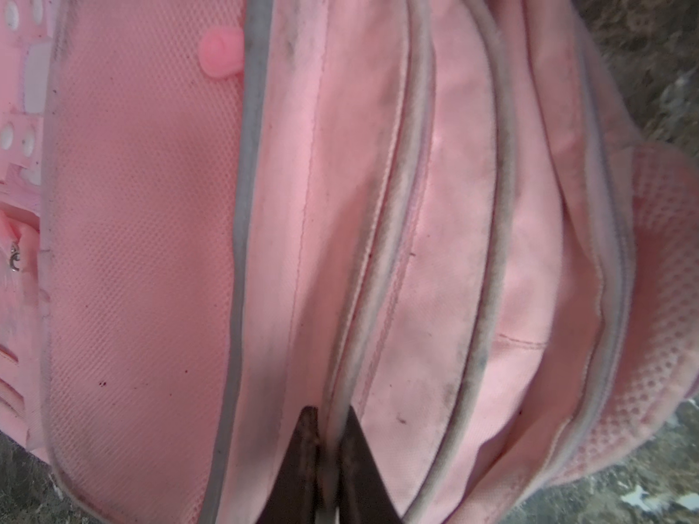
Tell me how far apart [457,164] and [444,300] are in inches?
1.63

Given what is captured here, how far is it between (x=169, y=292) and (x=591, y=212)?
14.9cm

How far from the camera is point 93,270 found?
115mm

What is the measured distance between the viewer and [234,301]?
0.332ft

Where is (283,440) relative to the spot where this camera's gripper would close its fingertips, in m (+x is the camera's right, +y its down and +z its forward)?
(-0.015, 0.011, 0.009)

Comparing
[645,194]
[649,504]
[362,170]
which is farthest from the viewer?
[649,504]

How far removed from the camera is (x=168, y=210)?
0.10 m

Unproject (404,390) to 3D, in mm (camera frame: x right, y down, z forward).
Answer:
(19, 43, 110)

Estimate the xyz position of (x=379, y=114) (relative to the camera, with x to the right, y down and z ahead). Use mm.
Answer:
(8, -38, 80)

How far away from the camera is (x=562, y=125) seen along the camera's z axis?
0.10m

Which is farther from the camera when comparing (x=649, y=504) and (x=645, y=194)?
(x=649, y=504)

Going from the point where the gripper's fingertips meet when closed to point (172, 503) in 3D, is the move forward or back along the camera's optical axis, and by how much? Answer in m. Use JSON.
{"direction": "forward", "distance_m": 0.025}

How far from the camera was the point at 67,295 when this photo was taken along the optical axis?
0.12m

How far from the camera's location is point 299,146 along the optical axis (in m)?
0.09

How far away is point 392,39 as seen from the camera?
77mm

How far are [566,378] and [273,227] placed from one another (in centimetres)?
11.6

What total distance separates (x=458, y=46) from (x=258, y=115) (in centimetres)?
6.4

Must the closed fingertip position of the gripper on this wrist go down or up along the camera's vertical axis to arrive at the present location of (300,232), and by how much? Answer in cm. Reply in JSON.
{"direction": "up", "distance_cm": 5.7}

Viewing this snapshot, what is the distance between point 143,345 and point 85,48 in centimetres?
11.1

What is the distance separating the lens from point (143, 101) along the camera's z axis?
0.10 meters

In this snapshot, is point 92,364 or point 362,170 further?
point 92,364

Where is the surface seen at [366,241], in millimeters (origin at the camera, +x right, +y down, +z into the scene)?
(4, -5, 83)

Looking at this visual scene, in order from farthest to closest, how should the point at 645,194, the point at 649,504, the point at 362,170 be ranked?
the point at 649,504
the point at 645,194
the point at 362,170

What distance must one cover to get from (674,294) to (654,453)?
0.381 feet

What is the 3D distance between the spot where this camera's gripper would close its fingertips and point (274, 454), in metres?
0.03

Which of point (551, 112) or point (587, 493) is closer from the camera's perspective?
point (551, 112)

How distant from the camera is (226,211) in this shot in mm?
98
